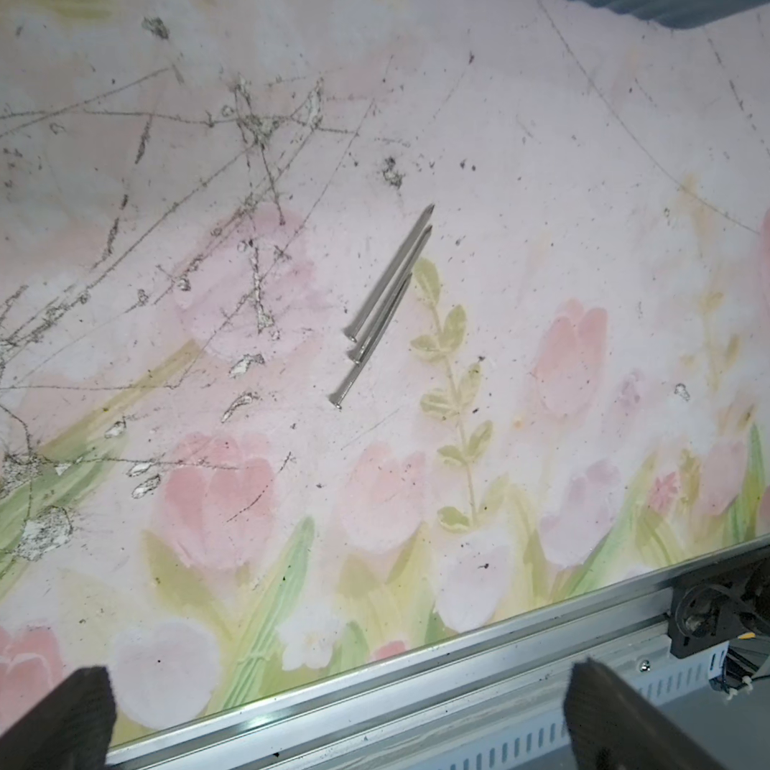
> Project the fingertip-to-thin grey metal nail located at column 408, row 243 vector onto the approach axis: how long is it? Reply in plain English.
The forward distance from the fingertips along the tool axis to the thin grey metal nail located at column 408, row 243 is 0.19 metres.
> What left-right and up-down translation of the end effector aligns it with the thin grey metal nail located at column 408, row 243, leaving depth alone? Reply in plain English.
To point right at the thin grey metal nail located at column 408, row 243, I need to shift 0.03 metres right and 0.05 metres up.
